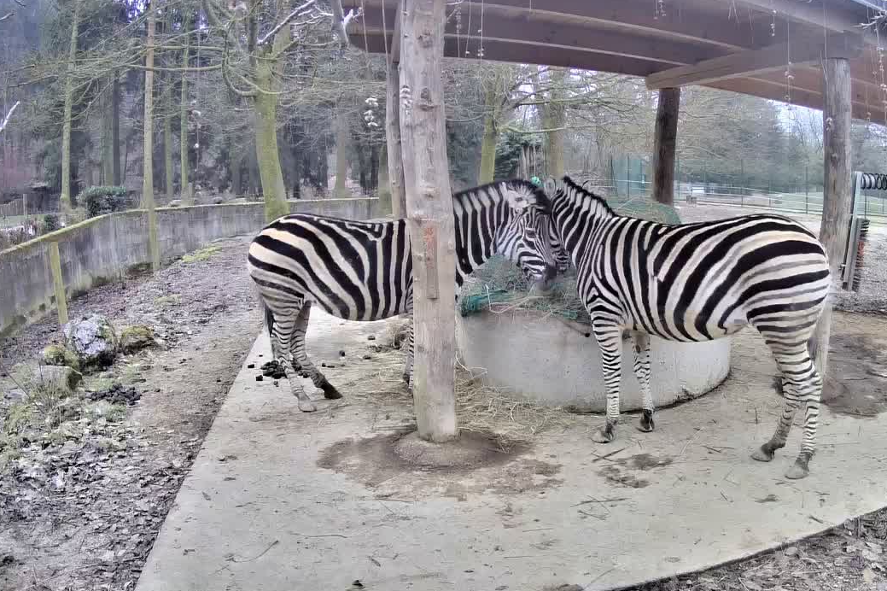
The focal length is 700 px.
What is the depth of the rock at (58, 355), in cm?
660.9
